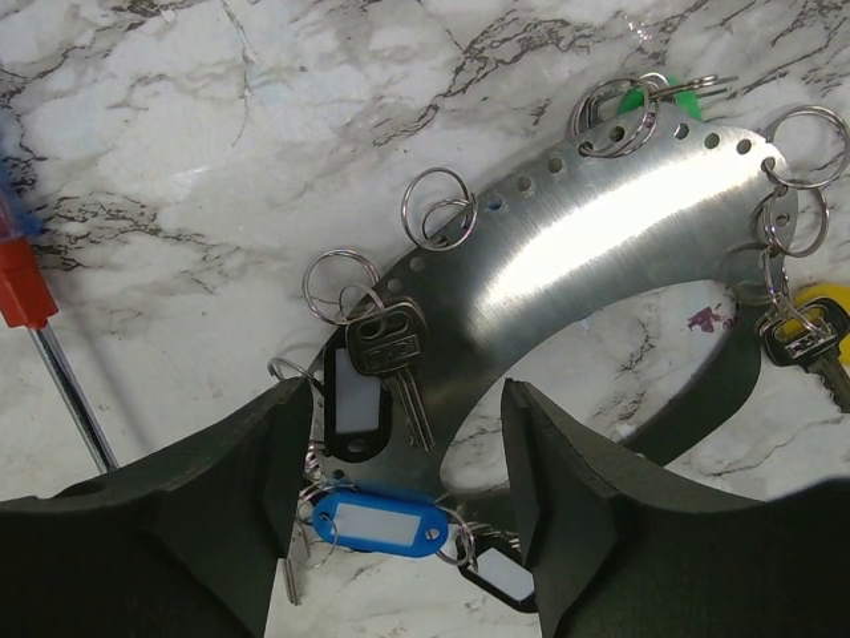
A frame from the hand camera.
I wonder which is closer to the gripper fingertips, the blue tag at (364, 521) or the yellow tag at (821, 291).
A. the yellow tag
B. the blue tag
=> B
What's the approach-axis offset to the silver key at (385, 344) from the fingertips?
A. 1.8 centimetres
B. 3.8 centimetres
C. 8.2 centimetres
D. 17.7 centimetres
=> A
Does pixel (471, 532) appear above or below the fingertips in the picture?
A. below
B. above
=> A
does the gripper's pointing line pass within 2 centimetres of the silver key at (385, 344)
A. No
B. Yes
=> B
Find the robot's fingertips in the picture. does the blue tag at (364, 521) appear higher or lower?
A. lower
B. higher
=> A
